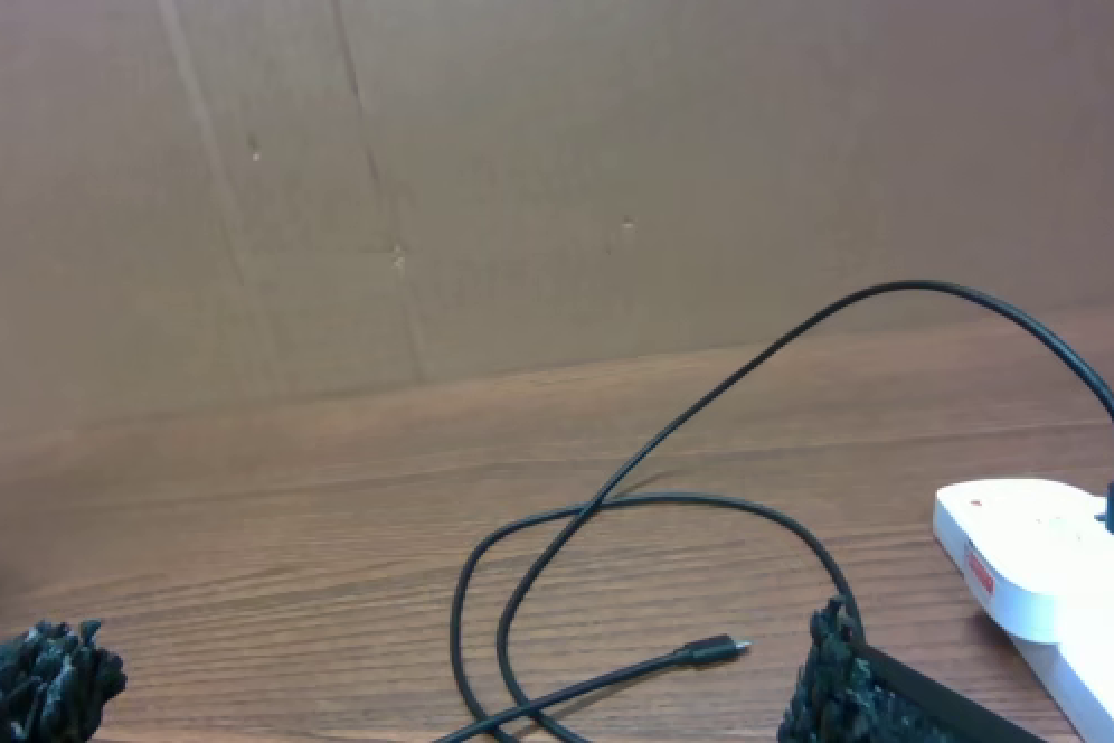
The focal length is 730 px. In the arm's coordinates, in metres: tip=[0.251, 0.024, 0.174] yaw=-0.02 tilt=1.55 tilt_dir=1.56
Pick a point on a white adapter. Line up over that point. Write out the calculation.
White adapter: at (1072, 585)
Spot straight below the gripper: below the image
Gap right in the image ≈ 0.190 m
Gap up in the image ≈ 0.129 m
Image right, in the arm's axes = (cos(yaw), sin(yaw)) = (cos(-0.02), sin(-0.02)) = (1.000, -0.020)
Image up, in the arm's axes = (-sin(yaw), cos(yaw)) = (0.020, 1.000)
Move = gap right * image right + gap up * image up = 0.190 * (1.000, -0.020) + 0.129 * (0.020, 1.000) = (0.193, 0.125) m
New position = tip + move = (0.251, 0.024) + (0.193, 0.125) = (0.444, 0.149) m
Length of the move = sqrt(0.193^2 + 0.125^2) = 0.230 m
Lined up before the move (within 0.02 m)? 0.230 >= 0.02, so no
